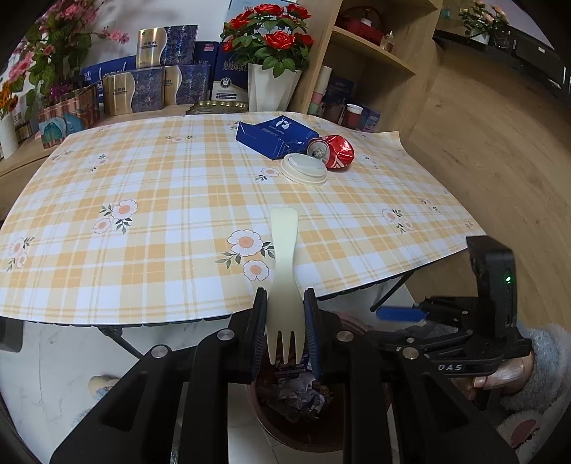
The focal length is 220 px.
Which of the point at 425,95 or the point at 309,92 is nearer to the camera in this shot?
the point at 309,92

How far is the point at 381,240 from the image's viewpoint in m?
0.31

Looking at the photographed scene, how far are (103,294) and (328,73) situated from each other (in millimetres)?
805

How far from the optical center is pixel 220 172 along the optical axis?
1.085 feet

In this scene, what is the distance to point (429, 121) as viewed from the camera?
0.68m

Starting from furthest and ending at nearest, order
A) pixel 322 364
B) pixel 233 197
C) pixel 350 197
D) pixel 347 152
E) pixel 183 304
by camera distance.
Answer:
1. pixel 347 152
2. pixel 350 197
3. pixel 233 197
4. pixel 183 304
5. pixel 322 364

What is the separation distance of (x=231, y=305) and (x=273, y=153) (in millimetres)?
294

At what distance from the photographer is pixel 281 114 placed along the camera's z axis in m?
0.61

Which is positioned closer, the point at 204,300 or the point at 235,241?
the point at 204,300

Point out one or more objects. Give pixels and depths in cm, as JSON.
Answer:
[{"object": "pale plastic fork", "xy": [283, 271], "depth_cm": 15.4}, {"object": "desk", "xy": [160, 200], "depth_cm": 25.9}]

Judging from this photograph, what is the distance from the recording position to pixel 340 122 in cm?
76.7

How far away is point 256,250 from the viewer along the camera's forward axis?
0.793 feet

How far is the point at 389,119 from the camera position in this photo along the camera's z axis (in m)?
0.77

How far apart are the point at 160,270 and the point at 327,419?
1.588ft

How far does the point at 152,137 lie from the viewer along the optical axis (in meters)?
0.38

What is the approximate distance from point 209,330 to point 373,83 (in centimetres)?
121.1

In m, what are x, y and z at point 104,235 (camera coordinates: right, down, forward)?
(-0.215, -0.003, 0.198)

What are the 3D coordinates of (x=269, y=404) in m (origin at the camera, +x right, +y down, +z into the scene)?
(-0.032, 0.368, 0.382)
